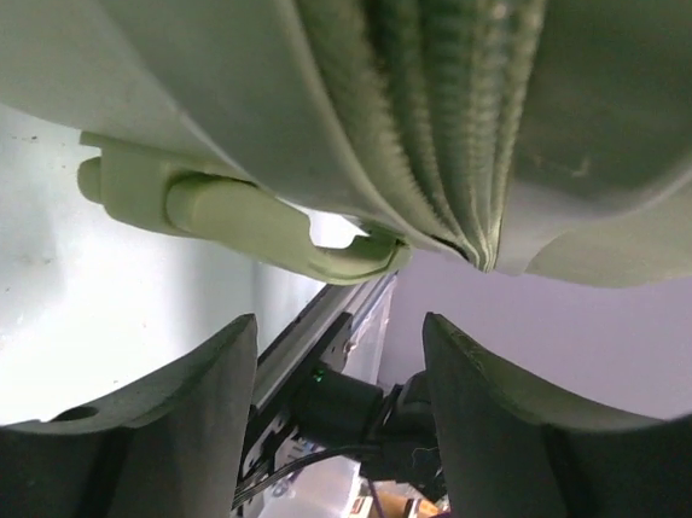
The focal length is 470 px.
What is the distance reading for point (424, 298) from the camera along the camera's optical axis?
67.4cm

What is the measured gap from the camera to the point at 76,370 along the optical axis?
0.156 metres

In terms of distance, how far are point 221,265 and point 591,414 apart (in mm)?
182

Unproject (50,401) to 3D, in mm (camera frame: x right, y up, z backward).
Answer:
(-97, -47, -149)

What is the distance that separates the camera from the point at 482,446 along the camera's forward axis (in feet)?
0.298

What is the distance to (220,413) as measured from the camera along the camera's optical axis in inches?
4.12

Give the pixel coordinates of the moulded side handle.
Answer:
(244, 217)

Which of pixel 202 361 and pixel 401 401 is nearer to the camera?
pixel 202 361

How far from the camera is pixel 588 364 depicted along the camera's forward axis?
0.623m

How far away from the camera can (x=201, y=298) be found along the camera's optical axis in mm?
215

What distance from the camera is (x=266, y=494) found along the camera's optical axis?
0.383 m

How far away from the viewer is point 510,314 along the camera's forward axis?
2.087 feet

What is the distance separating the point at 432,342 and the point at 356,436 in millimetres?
243

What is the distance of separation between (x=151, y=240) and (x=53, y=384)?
58mm

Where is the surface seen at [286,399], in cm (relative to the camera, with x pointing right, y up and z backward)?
(-4.4, -10.6, -34.5)

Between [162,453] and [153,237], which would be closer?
[162,453]

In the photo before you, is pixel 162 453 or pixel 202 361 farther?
pixel 202 361
